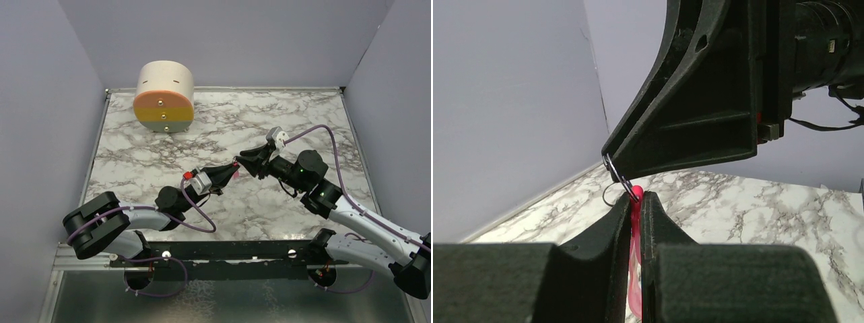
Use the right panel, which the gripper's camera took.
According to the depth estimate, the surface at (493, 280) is 3 cm from the camera.
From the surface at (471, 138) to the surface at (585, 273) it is 68 cm.
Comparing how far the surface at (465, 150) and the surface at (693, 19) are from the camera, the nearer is the surface at (693, 19).
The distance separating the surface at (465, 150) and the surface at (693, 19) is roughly 62 cm.
